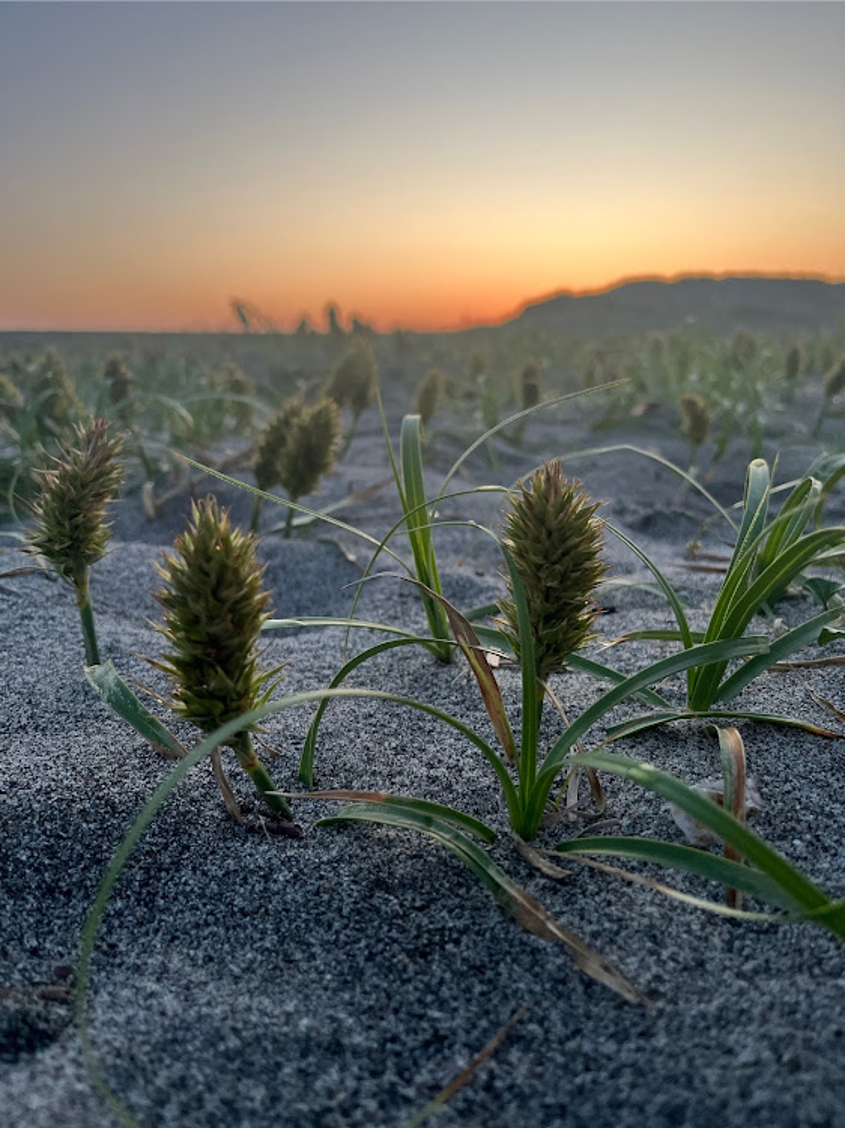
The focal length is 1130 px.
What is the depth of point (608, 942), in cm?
28.7
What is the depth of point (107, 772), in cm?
36.9
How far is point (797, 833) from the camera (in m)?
0.318
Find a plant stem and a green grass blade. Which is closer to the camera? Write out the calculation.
Plant stem: at (87, 620), depth ≈ 43.0 cm
Green grass blade: at (495, 888), depth ≈ 29.7 cm
Compare the depths: 29.7 < 43.0
Closer to the camera: green grass blade
